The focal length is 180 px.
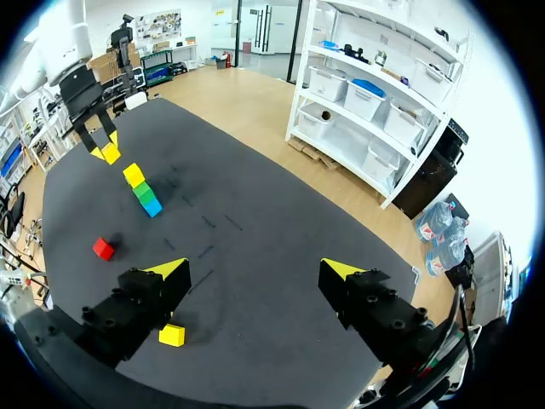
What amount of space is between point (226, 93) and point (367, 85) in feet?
6.53

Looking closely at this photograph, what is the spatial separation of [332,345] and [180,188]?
0.42m

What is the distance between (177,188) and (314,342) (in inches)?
15.56

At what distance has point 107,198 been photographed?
32.6 cm

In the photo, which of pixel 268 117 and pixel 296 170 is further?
pixel 268 117

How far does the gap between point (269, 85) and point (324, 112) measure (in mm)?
1915

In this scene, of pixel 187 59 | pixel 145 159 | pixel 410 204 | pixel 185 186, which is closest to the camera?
pixel 185 186

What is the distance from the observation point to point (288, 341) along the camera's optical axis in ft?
0.69

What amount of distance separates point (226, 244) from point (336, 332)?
0.811 ft

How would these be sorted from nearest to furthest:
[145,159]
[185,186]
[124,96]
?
1. [185,186]
2. [145,159]
3. [124,96]

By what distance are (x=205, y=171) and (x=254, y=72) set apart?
3.77 metres

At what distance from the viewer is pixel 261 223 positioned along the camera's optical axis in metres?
0.33

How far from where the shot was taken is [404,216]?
125.9 centimetres

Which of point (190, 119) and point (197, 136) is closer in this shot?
point (197, 136)

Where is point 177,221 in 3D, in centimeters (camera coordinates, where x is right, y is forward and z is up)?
(-16.0, 31.6, -4.3)

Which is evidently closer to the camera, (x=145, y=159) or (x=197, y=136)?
(x=145, y=159)

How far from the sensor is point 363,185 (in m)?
1.42

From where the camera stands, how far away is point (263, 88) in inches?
99.18

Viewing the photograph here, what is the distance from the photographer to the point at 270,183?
1.276 ft

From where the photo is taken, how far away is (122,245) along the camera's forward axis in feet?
0.88

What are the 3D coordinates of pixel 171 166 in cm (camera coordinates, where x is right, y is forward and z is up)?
(-22.1, 39.9, 7.9)

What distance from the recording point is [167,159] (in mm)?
413

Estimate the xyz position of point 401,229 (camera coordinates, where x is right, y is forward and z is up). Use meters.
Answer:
(1.182, 1.170, -0.261)
